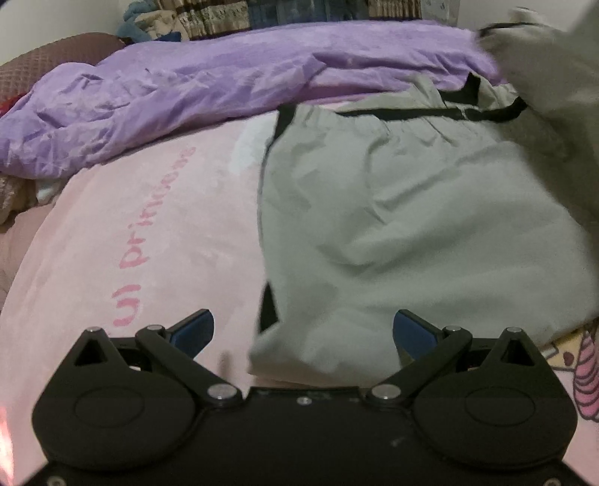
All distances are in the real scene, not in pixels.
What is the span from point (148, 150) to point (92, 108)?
0.926 ft

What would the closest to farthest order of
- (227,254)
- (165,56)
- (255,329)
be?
(255,329)
(227,254)
(165,56)

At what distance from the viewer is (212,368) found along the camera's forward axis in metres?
0.160

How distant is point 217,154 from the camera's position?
333mm

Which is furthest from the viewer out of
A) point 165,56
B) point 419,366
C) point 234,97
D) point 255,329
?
point 165,56

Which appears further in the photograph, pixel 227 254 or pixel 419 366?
pixel 227 254

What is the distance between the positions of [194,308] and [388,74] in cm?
46.0

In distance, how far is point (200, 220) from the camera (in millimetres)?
256

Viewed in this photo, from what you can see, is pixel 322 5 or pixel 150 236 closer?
pixel 150 236

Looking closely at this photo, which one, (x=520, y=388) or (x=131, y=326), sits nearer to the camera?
(x=520, y=388)

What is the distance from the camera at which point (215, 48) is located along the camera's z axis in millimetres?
542

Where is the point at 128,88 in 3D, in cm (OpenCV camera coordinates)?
(-40.5, -36.3, 47.8)

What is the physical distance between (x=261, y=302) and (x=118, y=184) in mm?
312

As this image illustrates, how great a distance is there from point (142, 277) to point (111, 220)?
124 mm

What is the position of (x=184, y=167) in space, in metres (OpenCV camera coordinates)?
(-0.153, -0.099, 0.327)

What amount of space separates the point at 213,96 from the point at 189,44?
1287mm

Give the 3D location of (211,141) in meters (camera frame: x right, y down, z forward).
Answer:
(-0.130, -0.145, 0.359)

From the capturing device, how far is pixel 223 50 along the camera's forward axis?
1.729ft

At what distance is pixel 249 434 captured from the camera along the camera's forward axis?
0.047 m

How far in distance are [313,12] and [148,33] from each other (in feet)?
5.798

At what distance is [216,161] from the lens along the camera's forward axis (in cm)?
32.2

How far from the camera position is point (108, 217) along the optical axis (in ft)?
0.932

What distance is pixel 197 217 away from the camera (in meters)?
0.259
